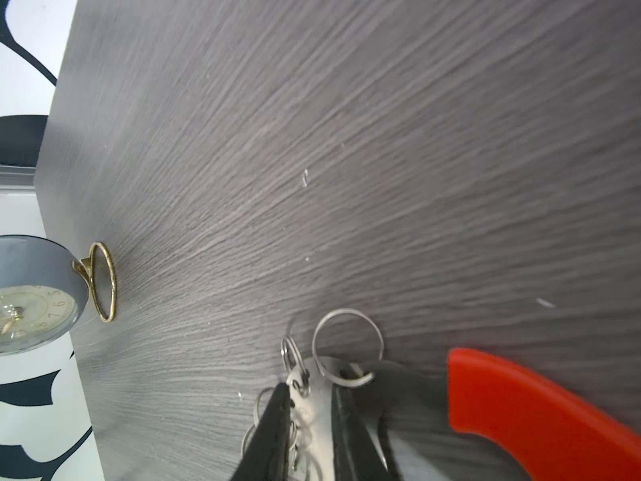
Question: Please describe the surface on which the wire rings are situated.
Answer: They are on a dark greyish-brown surface with a streaked, wood-like grain.

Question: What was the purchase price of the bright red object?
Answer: The photo cannot show its price.

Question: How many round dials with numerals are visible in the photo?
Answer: One dial

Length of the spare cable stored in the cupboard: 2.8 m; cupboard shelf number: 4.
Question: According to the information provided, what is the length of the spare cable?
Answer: 2.8 m

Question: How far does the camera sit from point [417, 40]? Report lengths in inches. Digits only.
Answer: 2.9

